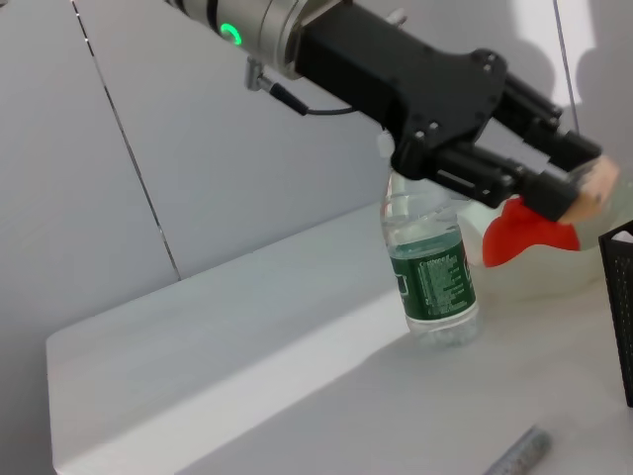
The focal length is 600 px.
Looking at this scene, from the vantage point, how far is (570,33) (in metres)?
0.614

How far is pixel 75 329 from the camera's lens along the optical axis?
823 mm

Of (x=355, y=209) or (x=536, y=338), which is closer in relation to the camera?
(x=536, y=338)

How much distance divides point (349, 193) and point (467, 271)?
0.545 metres

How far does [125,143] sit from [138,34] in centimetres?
15.3

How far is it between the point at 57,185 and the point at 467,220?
0.554 m

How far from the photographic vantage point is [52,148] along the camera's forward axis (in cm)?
82.0

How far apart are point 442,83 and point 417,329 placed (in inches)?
8.77

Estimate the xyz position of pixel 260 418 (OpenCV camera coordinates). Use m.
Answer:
(-0.048, 0.138, 0.463)

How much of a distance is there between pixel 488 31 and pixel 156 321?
0.537 meters

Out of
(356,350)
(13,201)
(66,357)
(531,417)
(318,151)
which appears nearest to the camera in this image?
(531,417)

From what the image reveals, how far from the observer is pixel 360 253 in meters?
0.782

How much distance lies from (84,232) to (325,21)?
2.040 feet

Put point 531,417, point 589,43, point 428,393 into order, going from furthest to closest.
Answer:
point 589,43 > point 428,393 > point 531,417

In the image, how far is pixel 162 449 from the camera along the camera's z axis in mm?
460

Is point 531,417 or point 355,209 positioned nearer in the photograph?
point 531,417

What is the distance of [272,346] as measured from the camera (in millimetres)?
584

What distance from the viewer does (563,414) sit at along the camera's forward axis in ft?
1.204

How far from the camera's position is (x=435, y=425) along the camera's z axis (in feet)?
1.284

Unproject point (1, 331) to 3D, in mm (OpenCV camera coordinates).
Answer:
(-441, 127, 831)

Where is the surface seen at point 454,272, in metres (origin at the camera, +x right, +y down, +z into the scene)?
(0.102, 0.026, 0.464)

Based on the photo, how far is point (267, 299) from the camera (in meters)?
0.717
